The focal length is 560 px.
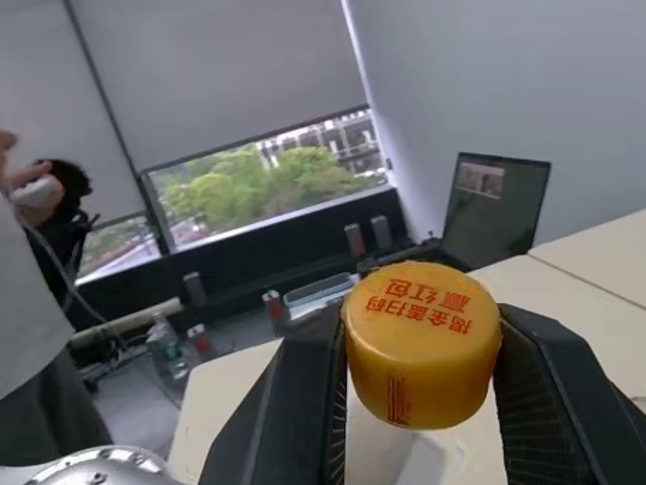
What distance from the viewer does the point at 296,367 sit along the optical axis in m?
0.073

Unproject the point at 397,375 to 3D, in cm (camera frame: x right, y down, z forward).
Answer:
(1.1, 2.0, 8.3)

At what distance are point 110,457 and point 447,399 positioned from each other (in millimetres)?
156

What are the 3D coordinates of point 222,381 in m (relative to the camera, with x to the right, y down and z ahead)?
(-0.114, 0.157, 0.629)

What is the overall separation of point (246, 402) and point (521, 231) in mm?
854

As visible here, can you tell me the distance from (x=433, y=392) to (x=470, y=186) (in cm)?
98.7

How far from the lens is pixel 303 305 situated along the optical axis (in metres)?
1.009

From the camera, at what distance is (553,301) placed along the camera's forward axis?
50.8 centimetres

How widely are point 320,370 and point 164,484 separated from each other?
0.463 feet

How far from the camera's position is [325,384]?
0.070 m

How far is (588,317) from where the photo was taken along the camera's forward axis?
0.455 metres

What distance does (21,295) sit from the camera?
0.896 meters

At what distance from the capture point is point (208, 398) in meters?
0.590

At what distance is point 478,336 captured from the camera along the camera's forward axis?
85 millimetres

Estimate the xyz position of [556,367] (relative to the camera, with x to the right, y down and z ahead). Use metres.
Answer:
(0.031, 0.016, 0.071)

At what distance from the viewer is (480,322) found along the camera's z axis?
8.7 cm

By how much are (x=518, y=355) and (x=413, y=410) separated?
0.018 m

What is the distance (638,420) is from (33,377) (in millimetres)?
973
